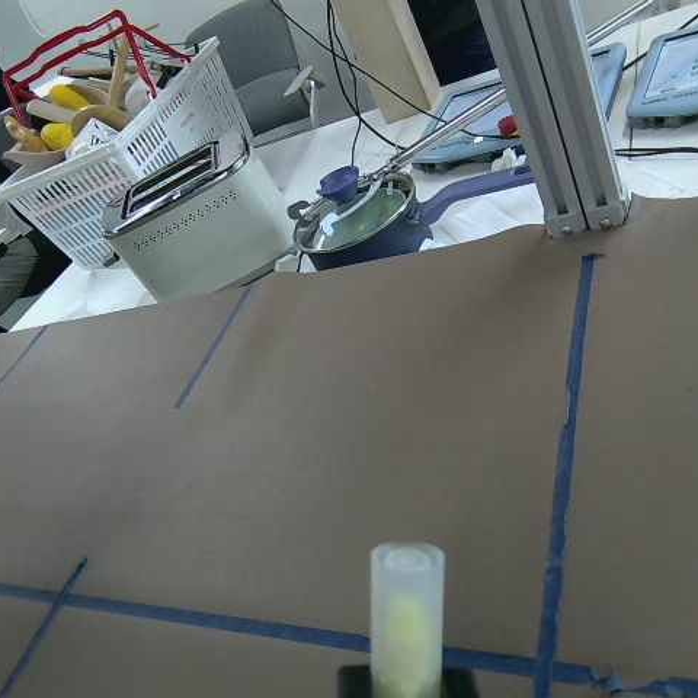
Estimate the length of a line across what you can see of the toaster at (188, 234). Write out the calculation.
Physical span ≈ 24.0 cm
Opposite edges: (130, 268), (275, 185)
Apparent span = √((275 − 130)² + (268 − 185)²) = 167 px
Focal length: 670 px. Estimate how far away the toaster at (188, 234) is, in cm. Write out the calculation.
Distance = focal length × physical span / apparent span = 670 × 24.0 / 167 = 96.3 cm
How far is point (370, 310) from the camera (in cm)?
65.8
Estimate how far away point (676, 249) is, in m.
0.524
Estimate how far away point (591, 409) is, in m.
0.453
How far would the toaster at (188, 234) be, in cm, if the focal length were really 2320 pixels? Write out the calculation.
Distance = focal length × physical span / apparent span = 2320 × 24.0 / 167 = 333.4 cm
